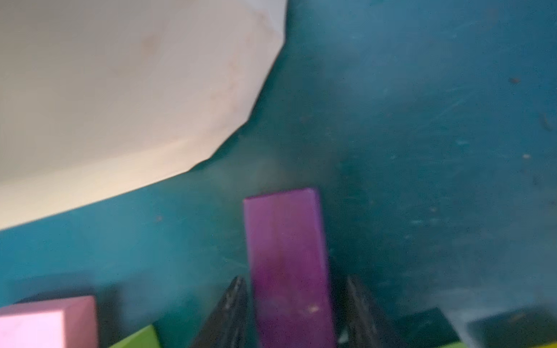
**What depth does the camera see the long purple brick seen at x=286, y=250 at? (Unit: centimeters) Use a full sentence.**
The long purple brick seen at x=286, y=250 sits 9.0 cm from the camera.

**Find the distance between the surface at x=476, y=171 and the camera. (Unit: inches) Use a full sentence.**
Measured from the camera, the surface at x=476, y=171 is 3.4 in away.

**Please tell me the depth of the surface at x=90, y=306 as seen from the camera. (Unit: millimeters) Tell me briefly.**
The surface at x=90, y=306 sits 128 mm from the camera.

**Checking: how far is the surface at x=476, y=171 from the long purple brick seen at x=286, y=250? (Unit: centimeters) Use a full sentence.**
A straight line from the surface at x=476, y=171 to the long purple brick seen at x=286, y=250 would be 7.6 cm long.

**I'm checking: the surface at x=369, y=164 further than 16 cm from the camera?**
no

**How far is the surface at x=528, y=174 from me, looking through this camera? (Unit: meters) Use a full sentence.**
From where the picture was taken, the surface at x=528, y=174 is about 0.082 m away.

